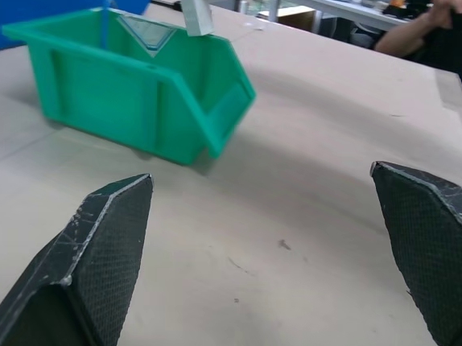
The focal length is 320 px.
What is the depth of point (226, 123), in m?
0.254
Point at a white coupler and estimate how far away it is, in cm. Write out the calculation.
Position in the image: (196, 12)
Edges: (184, 16), (211, 11)
Span in the image = √((211 - 184)² + (16 - 11)²) = 27 px
True span ≈ 2.4 cm
Depth = focal length · true span / span in the image = 320 · 2.4 / 27 = 28.4 cm
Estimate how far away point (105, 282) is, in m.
0.066
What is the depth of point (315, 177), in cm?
27.0
